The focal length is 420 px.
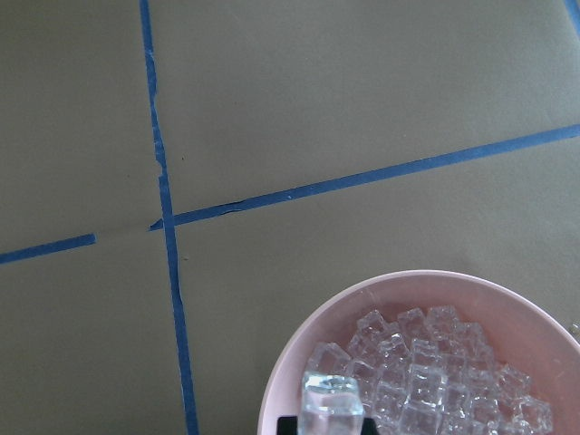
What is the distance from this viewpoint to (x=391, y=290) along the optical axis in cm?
27.7

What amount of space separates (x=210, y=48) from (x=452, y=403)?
0.381 metres

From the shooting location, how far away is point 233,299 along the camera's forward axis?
366 mm

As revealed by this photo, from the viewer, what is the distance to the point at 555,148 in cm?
36.1

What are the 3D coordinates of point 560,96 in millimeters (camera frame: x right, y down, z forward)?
(239, -106, 370)

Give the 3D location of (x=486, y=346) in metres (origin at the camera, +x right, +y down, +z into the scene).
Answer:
(0.139, 0.093, 0.298)

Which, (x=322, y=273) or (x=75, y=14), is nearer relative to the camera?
(x=322, y=273)

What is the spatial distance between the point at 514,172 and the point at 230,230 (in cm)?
25.3

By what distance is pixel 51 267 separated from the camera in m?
0.394

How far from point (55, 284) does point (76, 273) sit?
2.2 centimetres

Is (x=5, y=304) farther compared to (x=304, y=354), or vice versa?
(x=5, y=304)

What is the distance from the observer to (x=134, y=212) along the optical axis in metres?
0.396

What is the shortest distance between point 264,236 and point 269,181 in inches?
2.01

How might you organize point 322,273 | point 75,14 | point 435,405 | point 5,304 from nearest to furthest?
1. point 435,405
2. point 322,273
3. point 5,304
4. point 75,14

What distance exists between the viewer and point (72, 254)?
39.4 cm

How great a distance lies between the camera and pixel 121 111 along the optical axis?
42.2 cm

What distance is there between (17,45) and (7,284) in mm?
261

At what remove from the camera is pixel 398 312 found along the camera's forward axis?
0.309 m

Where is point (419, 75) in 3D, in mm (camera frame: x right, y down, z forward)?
(119, -131, 391)

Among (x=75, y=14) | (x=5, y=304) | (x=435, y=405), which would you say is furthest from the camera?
(x=75, y=14)

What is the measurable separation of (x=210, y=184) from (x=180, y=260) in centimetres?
7.5

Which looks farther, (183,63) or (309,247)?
(183,63)

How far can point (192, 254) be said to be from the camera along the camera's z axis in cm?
38.0
